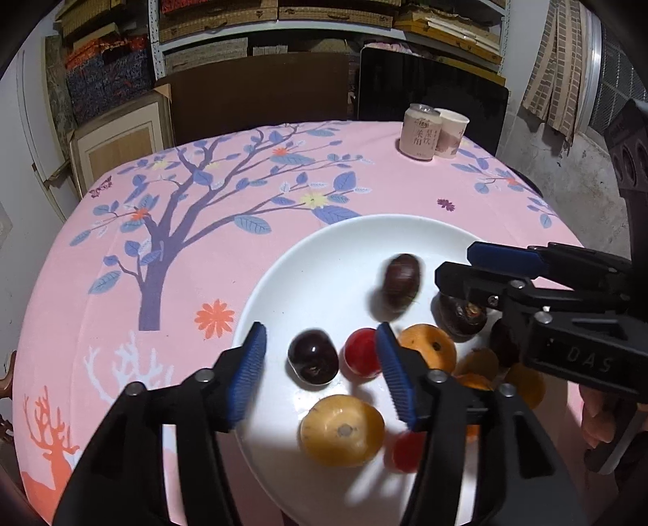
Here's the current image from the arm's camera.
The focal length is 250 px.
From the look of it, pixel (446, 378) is 7.1 centimeters from the camera.
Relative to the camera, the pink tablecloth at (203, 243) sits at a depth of 22.9 centimeters.
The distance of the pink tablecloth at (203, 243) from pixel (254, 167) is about 16.0 centimeters.
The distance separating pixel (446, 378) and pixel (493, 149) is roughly 179.0 centimeters.
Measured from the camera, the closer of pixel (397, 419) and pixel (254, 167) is pixel (397, 419).
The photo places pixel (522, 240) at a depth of 25.8 centimeters.
